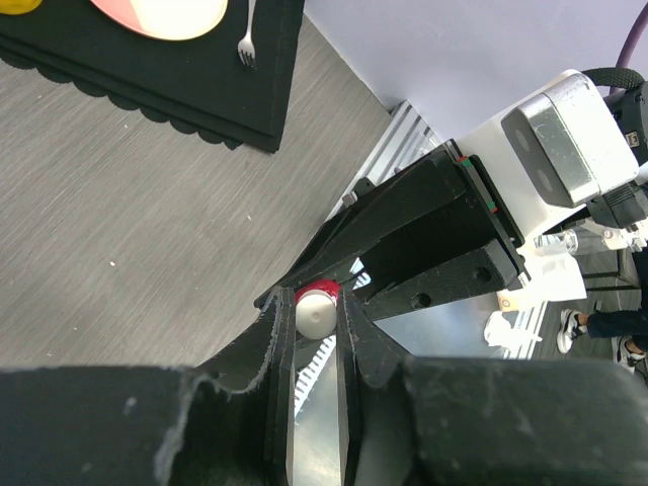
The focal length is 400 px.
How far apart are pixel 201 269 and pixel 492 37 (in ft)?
1.83

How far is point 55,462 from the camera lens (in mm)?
29

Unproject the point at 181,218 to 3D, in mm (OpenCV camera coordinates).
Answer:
(-186, -35, 515)

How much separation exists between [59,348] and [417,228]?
0.42 meters

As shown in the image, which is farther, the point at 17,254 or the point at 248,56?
the point at 248,56

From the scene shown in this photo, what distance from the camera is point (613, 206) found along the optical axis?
0.14 metres

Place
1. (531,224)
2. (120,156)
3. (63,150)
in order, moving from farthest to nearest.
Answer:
(120,156) > (63,150) > (531,224)

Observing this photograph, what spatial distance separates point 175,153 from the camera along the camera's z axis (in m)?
0.52

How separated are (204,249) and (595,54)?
61.4cm

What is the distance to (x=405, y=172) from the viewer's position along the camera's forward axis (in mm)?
185

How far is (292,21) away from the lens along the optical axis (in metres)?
0.65

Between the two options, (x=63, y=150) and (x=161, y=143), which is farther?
(x=161, y=143)

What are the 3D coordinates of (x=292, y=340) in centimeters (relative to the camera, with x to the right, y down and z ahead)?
(-0.8, 2.3, 9.5)

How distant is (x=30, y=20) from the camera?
444 mm

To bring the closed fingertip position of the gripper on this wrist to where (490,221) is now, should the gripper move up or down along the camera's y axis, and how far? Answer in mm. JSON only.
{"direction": "up", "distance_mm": 29}

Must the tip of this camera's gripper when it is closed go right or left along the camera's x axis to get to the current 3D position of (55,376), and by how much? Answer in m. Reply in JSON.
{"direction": "left", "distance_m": 0.019}

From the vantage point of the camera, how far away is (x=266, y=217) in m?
0.58

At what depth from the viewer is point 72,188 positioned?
1.484ft

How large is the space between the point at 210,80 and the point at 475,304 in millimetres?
638

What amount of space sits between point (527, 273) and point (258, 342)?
0.15 m

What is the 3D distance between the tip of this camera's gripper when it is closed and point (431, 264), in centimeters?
7.8

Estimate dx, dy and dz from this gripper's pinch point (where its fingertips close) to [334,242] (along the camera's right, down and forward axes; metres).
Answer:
(0.008, -0.020, 0.052)

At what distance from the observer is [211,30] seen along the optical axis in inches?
22.24

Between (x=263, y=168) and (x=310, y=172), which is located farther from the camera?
(x=310, y=172)

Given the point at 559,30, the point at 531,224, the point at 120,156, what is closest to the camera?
the point at 531,224

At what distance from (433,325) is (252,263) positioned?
14.62 inches

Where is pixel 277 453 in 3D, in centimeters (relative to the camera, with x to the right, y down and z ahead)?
(-0.8, 3.6, 6.8)
